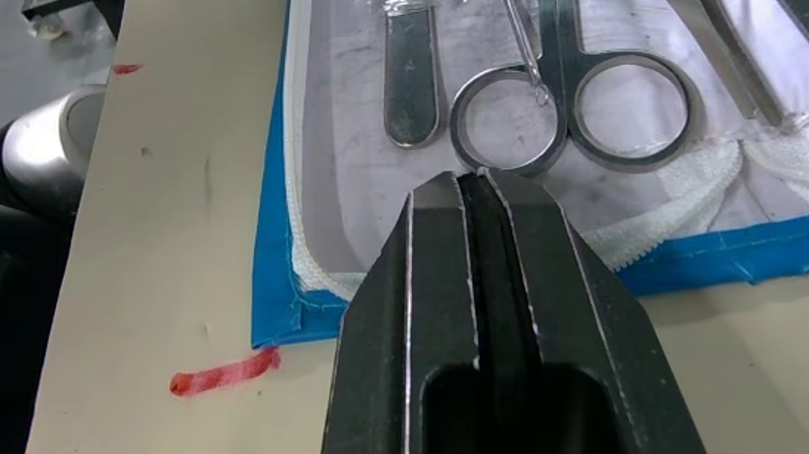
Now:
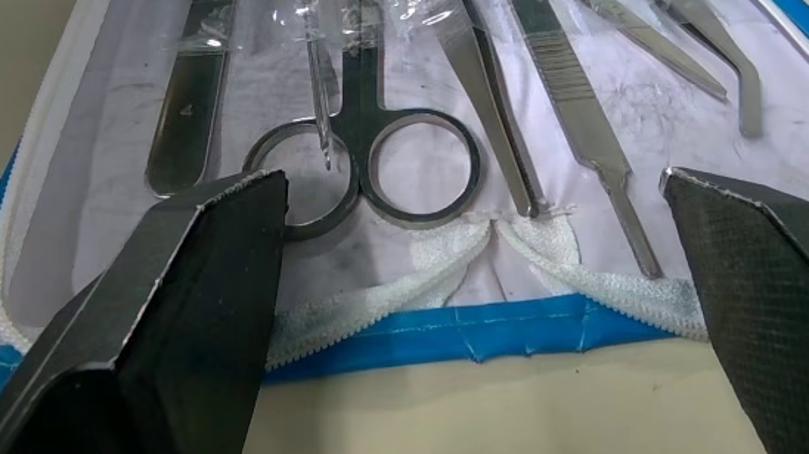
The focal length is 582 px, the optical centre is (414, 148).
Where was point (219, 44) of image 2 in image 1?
[422, 1]
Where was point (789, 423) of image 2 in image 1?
on the gripper
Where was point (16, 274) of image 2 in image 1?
[306, 229]
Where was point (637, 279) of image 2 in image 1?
out of view
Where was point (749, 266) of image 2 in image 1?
on the gripper
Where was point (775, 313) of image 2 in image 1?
on the gripper
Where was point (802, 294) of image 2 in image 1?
on the gripper
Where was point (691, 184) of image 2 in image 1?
out of view
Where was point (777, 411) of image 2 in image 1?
on the gripper
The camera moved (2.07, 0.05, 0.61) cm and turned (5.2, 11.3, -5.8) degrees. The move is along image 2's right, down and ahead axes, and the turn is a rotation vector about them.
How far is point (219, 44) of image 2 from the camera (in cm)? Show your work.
In image 1: (422, 1)
Lens distortion: small
With the camera's turn undone = (422, 1) rotated by (-5.2, -11.3, 5.8) degrees = (319, 50)
Shift in x = 319 − 219 = 100 px
Pixels from centre = 319 − 414 = -95 px
Depth = (focal length × move right − pixels from centre × move ahead) ÷ shift = (582 × 2.07 − (-95) × 0.61) ÷ 100 = (1204.74 − (-57.95)) ÷ 100 = 1262.69 ÷ 100 = 12.6 cm
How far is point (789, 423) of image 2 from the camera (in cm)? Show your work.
In image 1: it moves with the camera, so can't triangulate
Depth ≈ 6.8 cm
